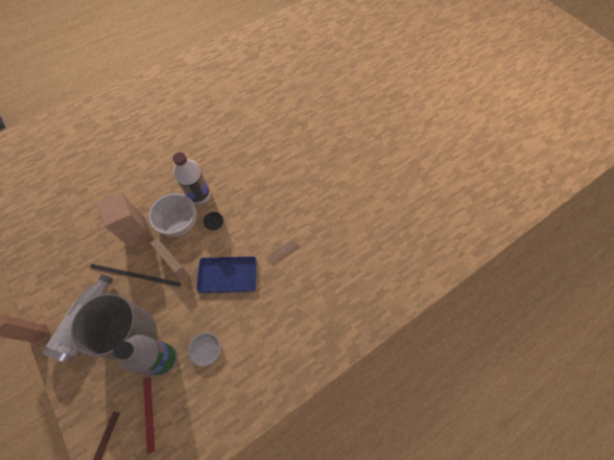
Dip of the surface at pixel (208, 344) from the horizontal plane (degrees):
0
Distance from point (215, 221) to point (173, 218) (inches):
4.5
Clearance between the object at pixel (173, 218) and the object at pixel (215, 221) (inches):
0.7
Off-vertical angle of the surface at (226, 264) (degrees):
89
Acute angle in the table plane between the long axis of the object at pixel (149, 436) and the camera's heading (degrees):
14
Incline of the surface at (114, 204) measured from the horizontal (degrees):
0
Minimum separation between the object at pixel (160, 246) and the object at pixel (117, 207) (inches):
1.7
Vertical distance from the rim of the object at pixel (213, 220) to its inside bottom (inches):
0.3
